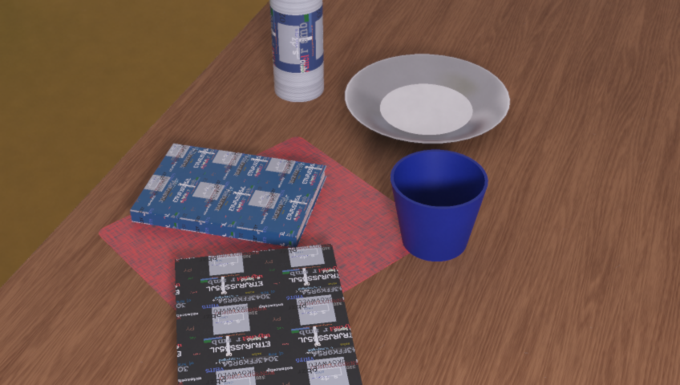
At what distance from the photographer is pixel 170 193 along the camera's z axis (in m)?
1.01

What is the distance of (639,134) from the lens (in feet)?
3.66

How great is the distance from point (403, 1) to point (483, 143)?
35.1 centimetres

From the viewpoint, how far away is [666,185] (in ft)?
3.42

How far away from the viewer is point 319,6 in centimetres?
111.2

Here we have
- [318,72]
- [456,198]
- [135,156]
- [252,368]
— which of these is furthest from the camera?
[318,72]

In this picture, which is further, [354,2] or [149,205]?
[354,2]

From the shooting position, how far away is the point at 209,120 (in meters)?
1.14

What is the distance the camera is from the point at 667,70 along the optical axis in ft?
4.02

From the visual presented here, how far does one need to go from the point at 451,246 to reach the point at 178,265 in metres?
0.26

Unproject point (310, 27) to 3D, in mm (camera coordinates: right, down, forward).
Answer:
(-33, -186, 1115)

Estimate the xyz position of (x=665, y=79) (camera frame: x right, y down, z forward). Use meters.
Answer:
(0.400, -0.139, 1.208)

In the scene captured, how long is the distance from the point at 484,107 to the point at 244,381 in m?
0.48

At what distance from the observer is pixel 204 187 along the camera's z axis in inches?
40.05

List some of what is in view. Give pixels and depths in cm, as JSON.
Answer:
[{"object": "cup", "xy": [438, 188], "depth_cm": 97.8}, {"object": "book", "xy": [231, 195], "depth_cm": 100.7}]

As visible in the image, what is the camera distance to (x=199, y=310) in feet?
2.87

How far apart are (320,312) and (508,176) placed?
296mm

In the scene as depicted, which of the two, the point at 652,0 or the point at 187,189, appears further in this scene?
the point at 652,0
